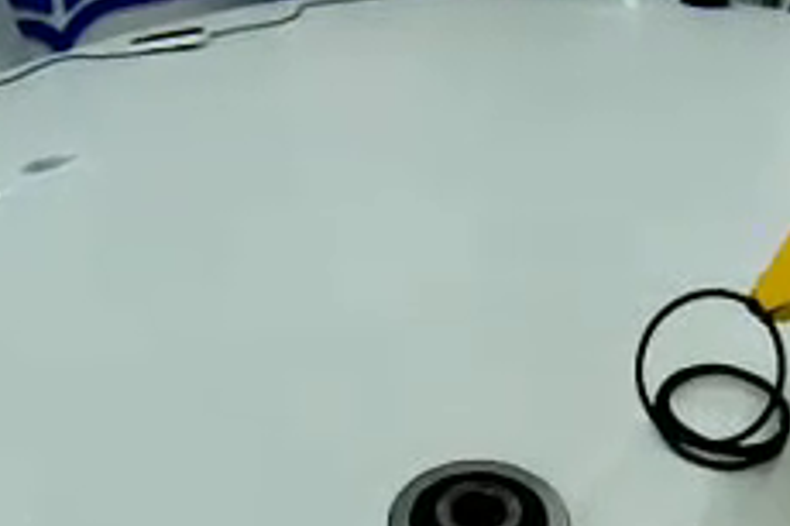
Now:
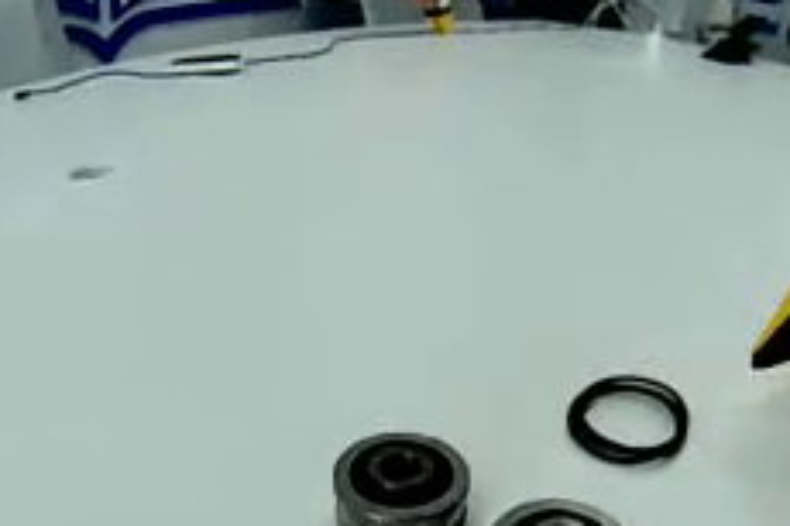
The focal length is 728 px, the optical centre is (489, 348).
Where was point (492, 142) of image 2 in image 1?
[484, 98]
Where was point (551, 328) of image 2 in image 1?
[594, 302]
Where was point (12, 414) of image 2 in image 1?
out of view
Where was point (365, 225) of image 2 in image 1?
[360, 196]
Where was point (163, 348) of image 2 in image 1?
[140, 363]
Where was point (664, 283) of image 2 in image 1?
[706, 241]
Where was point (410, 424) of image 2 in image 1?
[452, 436]
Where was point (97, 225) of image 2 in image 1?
[56, 221]
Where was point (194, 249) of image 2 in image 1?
[167, 239]
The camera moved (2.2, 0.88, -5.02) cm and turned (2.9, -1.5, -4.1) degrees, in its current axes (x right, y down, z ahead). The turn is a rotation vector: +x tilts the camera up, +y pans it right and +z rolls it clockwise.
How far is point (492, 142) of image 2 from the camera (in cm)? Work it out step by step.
In image 1: (484, 98)
Lens distortion: too large to triangulate
Depth by eye ~ 63.0 cm
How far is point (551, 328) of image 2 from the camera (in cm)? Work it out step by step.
In image 1: (594, 302)
Lens distortion: small
With the camera's turn undone = (594, 302) rotated by (-2.9, 1.5, 4.1) degrees = (615, 347)
Disparity in x = 615 - 551 = 64 px
Pixels from centre = 615 - 489 = 126 px
Depth = (focal length * move right - pixels from centre * move ahead) / disparity = (728 * 2.2 - 126 * (-5.02)) / 64 = (1601.6 - (-632.52)) / 64 = 2234.12 / 64 = 34.9 cm
